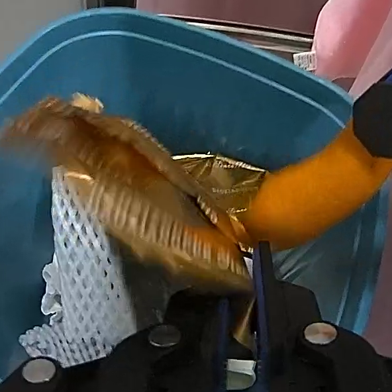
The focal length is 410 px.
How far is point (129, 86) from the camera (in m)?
0.24
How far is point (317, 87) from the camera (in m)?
0.20
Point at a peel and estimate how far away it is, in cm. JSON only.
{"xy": [310, 201], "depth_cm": 12.1}
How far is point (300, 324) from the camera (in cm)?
8.6
